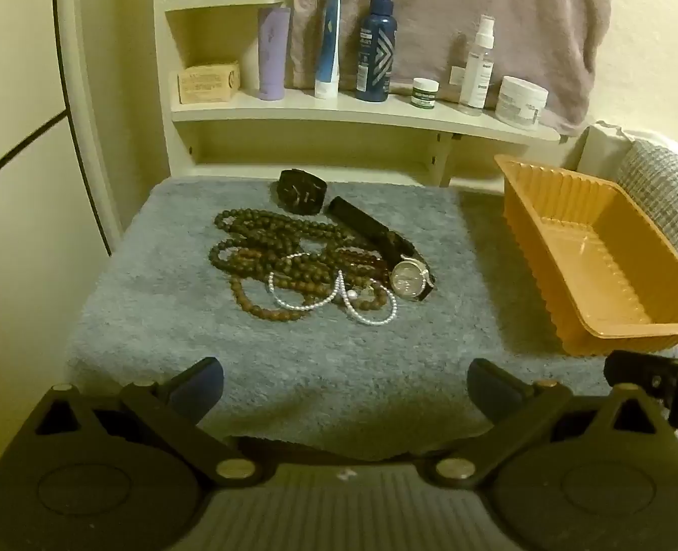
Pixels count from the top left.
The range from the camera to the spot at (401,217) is 0.399 meters.
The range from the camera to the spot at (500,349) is 0.277 meters.
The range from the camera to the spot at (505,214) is 0.413 meters.
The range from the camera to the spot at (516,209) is 0.367 meters.
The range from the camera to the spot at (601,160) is 0.478 meters.
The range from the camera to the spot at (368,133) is 0.486 meters.
